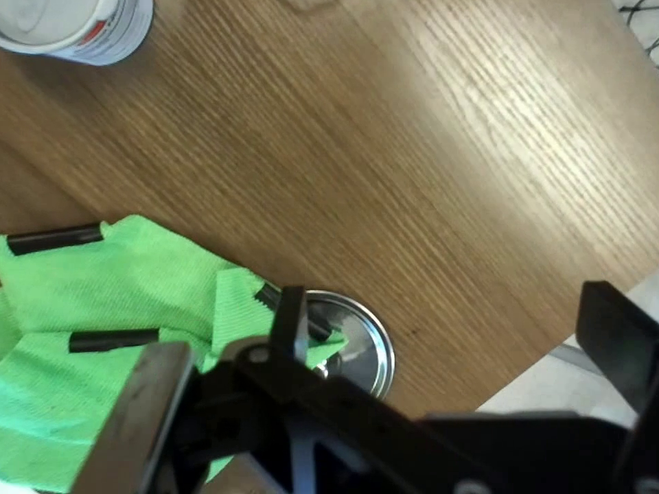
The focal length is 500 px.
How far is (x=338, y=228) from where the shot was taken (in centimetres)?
28.7

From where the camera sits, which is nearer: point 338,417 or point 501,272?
point 338,417

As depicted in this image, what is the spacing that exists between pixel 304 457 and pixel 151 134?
0.743 feet

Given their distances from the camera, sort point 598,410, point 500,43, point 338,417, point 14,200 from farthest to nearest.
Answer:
point 598,410 > point 14,200 > point 500,43 > point 338,417

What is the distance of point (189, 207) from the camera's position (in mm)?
286

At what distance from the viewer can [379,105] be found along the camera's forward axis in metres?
0.274

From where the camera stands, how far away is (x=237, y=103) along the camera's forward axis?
275mm

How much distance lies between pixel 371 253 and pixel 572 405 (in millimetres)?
1058

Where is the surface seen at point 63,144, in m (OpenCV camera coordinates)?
(-0.142, -0.055, 0.281)

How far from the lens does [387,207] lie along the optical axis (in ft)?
0.934

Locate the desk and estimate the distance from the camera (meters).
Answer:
(525,344), 0.302 meters

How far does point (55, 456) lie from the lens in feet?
0.995

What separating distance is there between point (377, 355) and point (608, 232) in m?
0.154

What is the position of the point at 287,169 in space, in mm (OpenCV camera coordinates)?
(-23, -43, 281)

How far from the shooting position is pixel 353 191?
283mm

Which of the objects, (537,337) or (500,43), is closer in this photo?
(500,43)

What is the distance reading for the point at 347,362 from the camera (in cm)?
30.2

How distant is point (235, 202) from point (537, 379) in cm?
103.7
